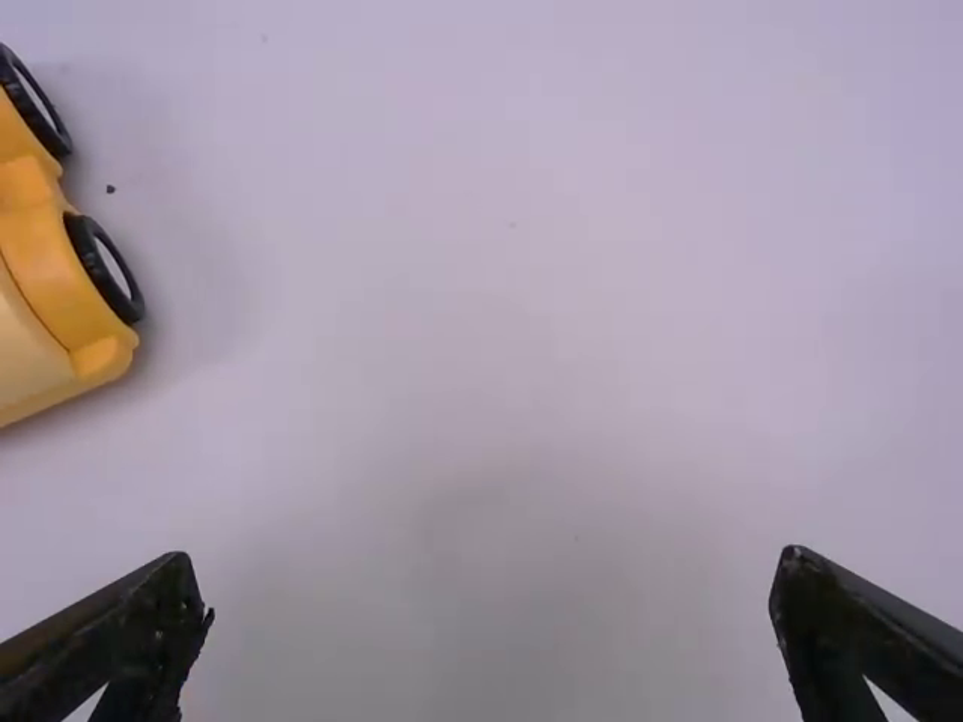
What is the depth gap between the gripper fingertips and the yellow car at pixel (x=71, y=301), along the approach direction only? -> 0.043 m or so.
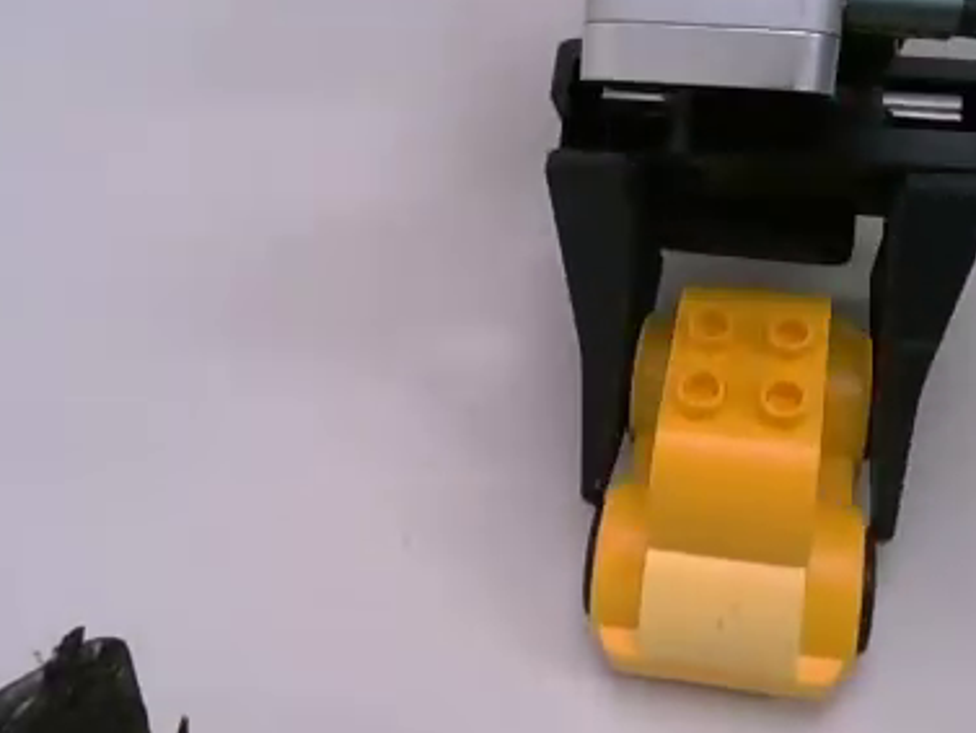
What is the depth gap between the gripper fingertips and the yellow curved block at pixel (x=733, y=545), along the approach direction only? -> 0.094 m or so.
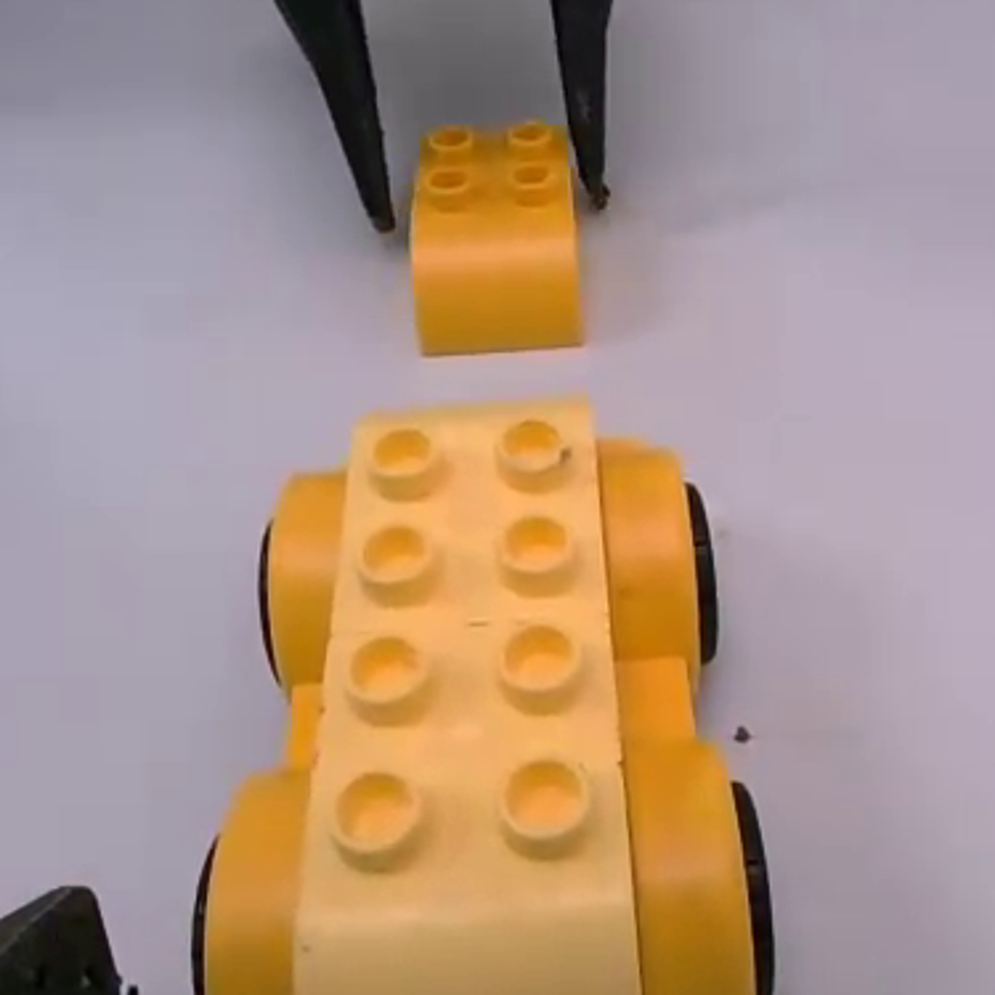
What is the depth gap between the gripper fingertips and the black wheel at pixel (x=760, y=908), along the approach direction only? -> 0.012 m or so.
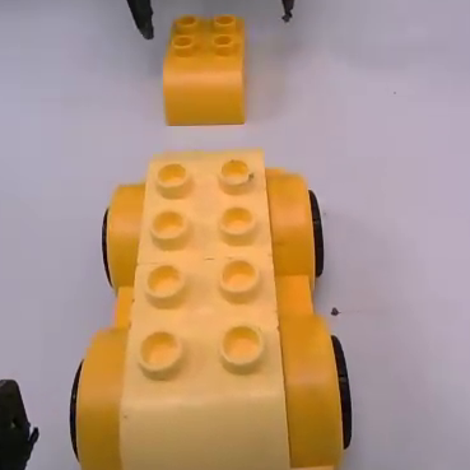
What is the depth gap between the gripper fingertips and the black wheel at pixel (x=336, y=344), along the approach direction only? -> 0.024 m or so.
